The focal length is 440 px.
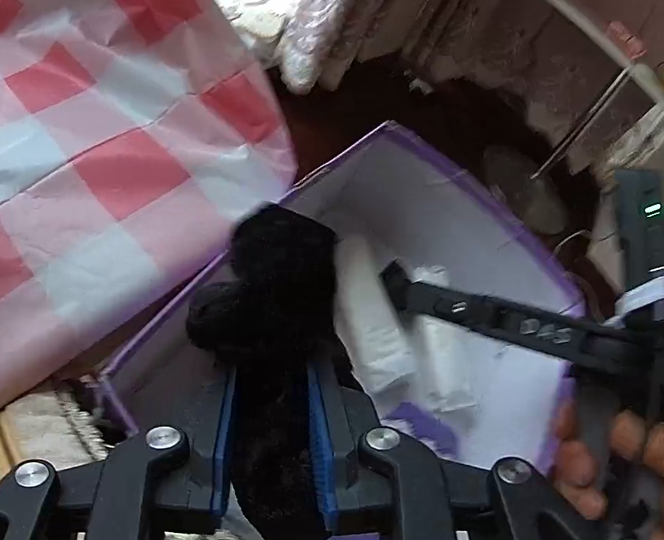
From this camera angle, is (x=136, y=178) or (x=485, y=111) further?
(x=485, y=111)

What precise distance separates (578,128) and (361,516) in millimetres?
1552

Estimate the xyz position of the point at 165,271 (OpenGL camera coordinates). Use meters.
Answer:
(-0.095, -0.002, -0.237)

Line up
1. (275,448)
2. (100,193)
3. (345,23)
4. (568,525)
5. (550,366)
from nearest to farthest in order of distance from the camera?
1. (568,525)
2. (275,448)
3. (100,193)
4. (550,366)
5. (345,23)

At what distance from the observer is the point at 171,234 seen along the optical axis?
24.9cm

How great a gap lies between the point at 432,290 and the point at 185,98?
221mm

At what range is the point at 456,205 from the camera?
1.250 ft

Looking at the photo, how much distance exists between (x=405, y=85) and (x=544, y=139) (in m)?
0.662

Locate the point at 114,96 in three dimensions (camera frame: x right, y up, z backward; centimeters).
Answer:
(-15.6, 12.6, -27.0)

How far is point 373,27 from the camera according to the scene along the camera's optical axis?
1271 millimetres

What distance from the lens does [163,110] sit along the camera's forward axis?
11.07 inches

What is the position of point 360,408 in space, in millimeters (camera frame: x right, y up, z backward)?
(7, -32, -97)

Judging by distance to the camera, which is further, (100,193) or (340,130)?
(340,130)

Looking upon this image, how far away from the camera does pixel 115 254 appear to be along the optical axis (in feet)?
0.742

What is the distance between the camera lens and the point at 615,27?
1177 mm

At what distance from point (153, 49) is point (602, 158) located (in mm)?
1877

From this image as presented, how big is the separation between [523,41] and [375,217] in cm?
149.3

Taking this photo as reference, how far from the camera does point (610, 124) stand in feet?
4.811

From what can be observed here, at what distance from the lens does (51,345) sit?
0.187 metres

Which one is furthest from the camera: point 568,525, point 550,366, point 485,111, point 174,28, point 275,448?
point 485,111

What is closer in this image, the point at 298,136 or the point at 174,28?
the point at 174,28

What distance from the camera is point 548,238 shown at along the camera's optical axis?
5.106 feet

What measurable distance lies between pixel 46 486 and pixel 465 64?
1.837 meters
